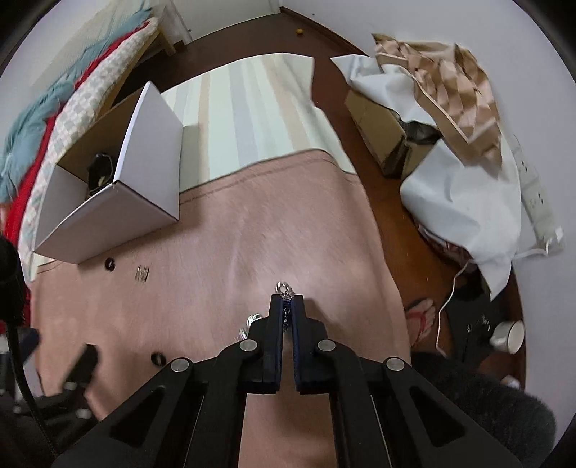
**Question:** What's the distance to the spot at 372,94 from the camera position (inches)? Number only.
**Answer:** 18.1

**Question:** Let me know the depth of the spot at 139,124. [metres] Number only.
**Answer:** 0.118

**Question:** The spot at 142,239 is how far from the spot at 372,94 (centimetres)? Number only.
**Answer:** 60.8

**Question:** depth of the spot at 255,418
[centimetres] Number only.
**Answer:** 11.6

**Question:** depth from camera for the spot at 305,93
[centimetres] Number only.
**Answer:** 21.5

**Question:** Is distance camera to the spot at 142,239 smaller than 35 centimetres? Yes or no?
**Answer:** yes

